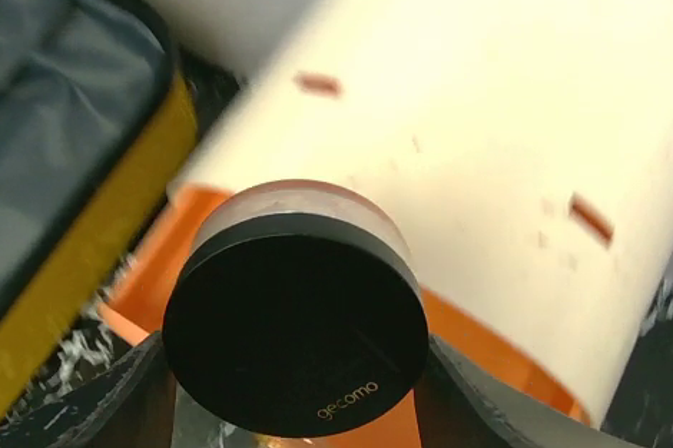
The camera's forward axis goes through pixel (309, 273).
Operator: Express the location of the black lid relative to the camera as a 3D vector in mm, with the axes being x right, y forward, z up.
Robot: (-3, 120, -11)
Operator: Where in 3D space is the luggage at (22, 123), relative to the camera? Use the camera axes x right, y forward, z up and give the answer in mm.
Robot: (-241, 467, 126)
